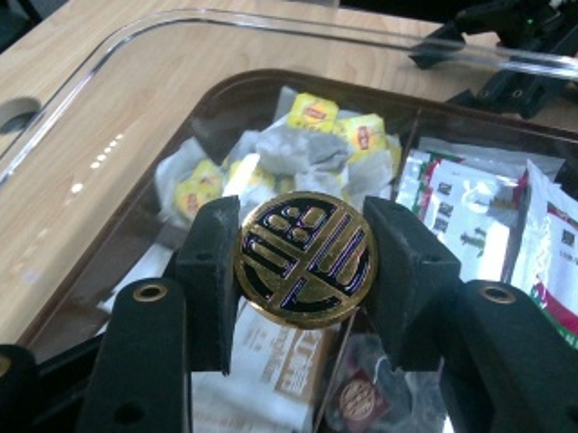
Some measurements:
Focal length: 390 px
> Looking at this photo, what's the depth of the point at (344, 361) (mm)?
180 millimetres
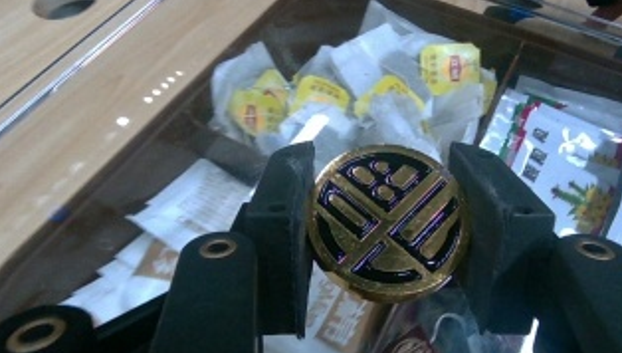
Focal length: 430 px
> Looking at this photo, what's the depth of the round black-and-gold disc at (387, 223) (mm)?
90 millimetres
